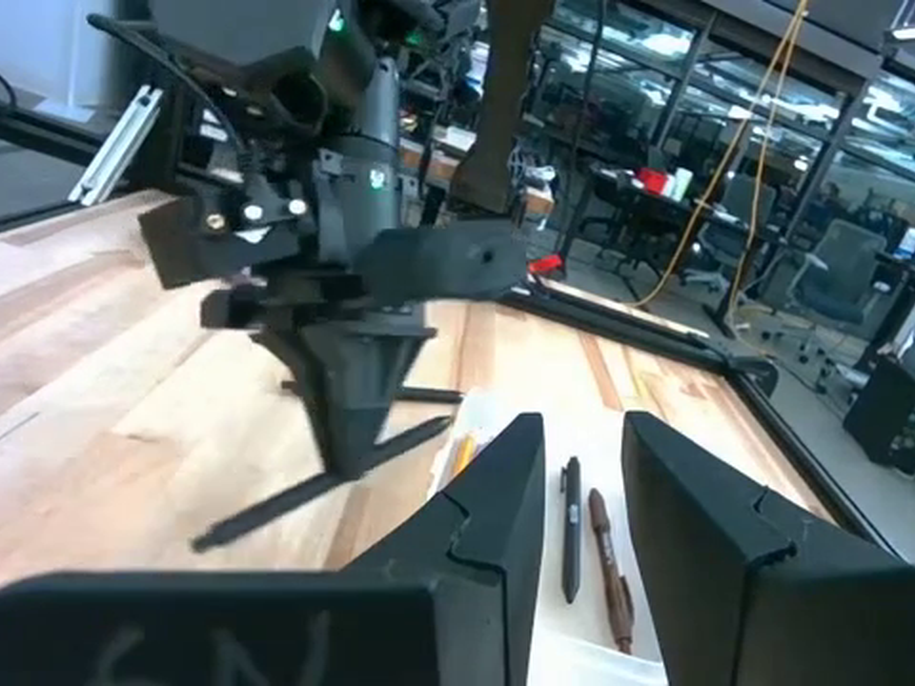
Vertical misalignment, gripper frame, to the black pen: how much and which way in m?

0.196 m down

Camera-to-black pen range in m?

~0.440 m

